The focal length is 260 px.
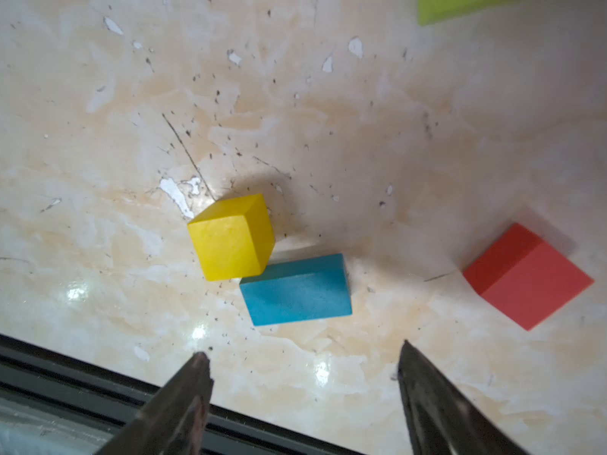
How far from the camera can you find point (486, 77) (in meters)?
0.089

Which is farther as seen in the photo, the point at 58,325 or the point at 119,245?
the point at 58,325

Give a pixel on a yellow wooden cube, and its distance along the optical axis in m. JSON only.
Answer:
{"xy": [230, 236], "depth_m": 0.098}

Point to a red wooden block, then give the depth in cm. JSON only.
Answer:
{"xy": [527, 276], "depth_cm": 9.9}

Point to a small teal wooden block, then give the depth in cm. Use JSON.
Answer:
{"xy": [297, 290], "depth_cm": 11.7}

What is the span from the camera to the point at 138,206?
12.8 cm

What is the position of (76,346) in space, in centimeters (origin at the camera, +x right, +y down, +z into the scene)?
(-15.2, 7.4, 17.3)

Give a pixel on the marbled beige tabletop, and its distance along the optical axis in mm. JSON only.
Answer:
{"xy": [68, 137], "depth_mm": 119}

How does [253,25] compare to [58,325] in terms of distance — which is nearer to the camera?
[253,25]

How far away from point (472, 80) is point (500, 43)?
0.012m

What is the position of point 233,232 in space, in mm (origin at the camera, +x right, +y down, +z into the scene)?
(-27, 1, 97)

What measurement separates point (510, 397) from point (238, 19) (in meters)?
0.219

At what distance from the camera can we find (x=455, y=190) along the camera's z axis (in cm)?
10.5

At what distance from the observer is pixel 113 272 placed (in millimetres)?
145

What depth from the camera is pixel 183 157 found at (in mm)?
116

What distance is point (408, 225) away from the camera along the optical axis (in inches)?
4.45

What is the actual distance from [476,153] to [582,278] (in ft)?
0.196

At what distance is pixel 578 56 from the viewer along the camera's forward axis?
0.083m

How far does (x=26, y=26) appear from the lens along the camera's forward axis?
0.340 ft

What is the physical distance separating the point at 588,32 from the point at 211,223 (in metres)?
0.142

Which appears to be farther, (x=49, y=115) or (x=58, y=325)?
(x=58, y=325)
